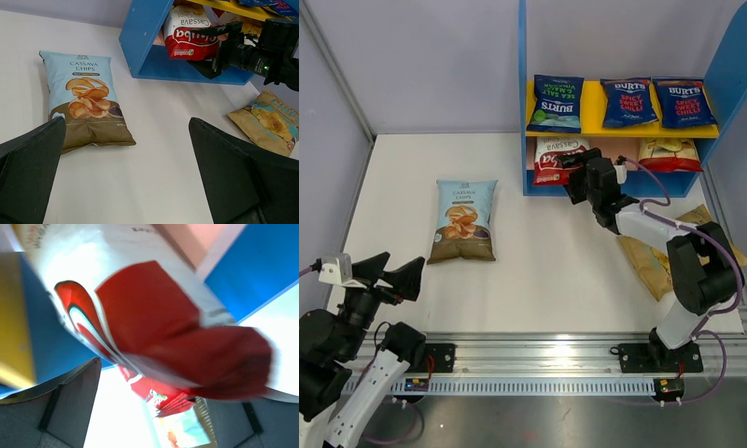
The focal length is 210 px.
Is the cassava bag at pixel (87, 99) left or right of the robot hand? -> Left.
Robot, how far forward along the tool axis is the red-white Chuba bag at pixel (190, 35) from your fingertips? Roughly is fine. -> 37 centimetres.
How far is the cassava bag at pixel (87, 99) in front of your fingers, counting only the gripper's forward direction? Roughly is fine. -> 20 centimetres.
